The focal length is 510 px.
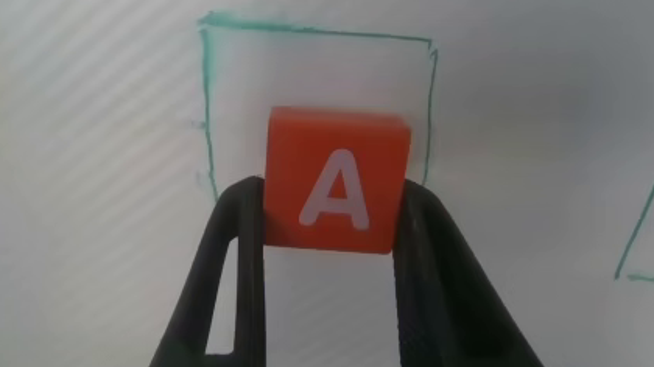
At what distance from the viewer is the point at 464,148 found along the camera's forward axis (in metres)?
0.14

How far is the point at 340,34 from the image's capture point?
0.408 feet

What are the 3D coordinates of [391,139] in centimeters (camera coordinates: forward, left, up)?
(10.6, -1.3, 0.9)

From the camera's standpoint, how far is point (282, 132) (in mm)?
105

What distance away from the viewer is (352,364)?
0.16 meters

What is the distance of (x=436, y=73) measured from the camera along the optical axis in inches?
5.08

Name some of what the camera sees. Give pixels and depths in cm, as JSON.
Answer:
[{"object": "block", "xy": [335, 181], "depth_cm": 10.8}]

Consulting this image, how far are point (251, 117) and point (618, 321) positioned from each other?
0.13m

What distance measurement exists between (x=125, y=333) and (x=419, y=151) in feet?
0.34

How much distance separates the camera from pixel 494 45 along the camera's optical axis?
0.13m

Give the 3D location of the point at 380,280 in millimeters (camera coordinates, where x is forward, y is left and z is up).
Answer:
(149, -16, -29)

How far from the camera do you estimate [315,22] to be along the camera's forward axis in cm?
12.3

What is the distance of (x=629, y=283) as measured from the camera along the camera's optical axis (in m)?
0.15

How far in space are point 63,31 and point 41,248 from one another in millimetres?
61
